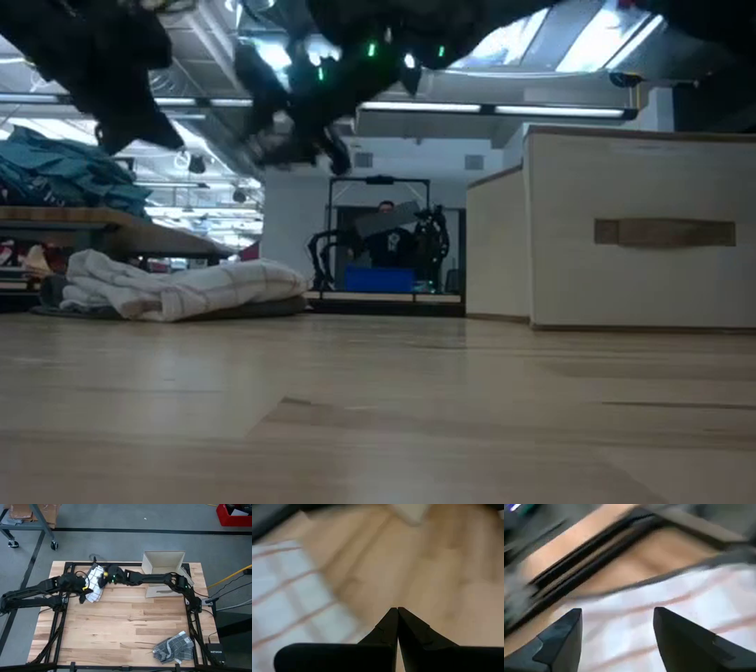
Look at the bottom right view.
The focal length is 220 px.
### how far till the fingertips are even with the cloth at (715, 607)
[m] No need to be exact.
around 0.12 m

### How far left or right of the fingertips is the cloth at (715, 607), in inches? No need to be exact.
5 in right

